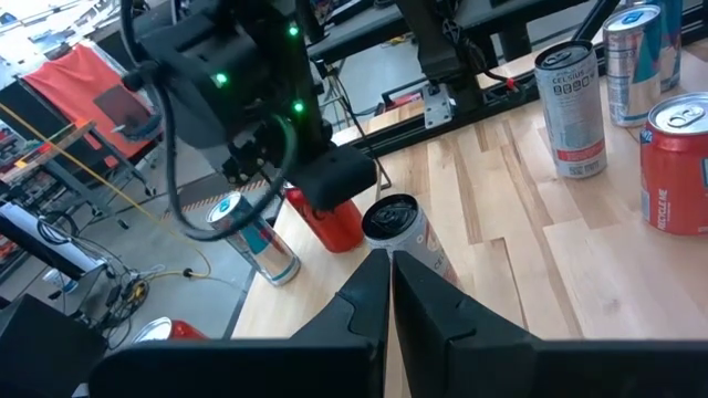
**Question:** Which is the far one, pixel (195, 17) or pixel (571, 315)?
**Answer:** Pixel (571, 315).

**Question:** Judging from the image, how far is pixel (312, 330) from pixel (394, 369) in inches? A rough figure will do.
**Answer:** 14 inches.

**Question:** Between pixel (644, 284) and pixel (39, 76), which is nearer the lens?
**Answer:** Pixel (644, 284).

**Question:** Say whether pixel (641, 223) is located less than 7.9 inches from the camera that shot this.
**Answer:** No.

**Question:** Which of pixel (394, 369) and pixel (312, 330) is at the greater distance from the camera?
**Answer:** Pixel (394, 369).

